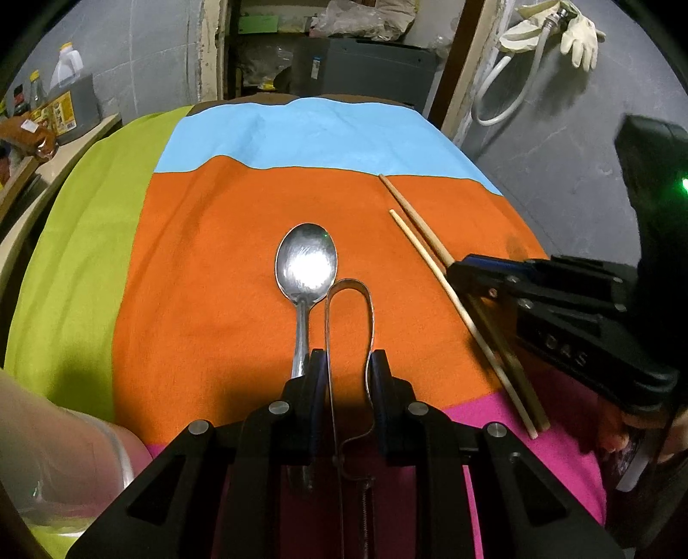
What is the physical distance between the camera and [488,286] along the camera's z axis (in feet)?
0.427

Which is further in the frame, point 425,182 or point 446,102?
point 446,102

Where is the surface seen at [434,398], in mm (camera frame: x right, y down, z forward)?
(44, 54, 117)

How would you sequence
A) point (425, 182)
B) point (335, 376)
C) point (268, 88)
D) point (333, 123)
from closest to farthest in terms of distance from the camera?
1. point (335, 376)
2. point (425, 182)
3. point (333, 123)
4. point (268, 88)

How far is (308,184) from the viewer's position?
18.7cm

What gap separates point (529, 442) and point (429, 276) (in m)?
0.124

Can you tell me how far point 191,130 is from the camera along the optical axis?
0.204 meters

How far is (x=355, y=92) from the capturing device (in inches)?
31.72

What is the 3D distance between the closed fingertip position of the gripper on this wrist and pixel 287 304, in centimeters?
4.0

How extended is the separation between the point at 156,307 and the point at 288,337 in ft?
0.247

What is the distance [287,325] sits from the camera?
12.8 cm

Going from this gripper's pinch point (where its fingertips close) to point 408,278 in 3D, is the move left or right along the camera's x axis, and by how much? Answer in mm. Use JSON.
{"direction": "right", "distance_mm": 38}

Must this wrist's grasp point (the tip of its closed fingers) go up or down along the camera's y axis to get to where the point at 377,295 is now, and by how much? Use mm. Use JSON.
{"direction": "up", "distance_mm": 32}

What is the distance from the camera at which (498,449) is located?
5.6 cm

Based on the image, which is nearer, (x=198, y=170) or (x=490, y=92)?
(x=198, y=170)

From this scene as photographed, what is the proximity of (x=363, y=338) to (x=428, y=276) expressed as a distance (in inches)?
2.42

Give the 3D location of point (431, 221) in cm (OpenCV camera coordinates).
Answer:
(6.6, -5.3, 19.2)

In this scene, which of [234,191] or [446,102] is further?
[446,102]

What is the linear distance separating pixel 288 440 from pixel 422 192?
0.682ft

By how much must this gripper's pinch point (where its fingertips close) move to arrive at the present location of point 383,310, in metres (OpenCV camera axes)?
(0.021, -0.024, 0.011)

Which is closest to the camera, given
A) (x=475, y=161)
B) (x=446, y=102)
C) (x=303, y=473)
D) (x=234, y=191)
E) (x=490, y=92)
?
(x=303, y=473)

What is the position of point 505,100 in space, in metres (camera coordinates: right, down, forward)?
(0.494, -0.583, 0.541)

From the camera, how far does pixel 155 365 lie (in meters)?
0.100

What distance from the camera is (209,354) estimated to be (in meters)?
0.110

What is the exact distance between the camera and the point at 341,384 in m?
0.117

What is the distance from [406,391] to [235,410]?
7.2cm

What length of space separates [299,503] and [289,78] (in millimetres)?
1575
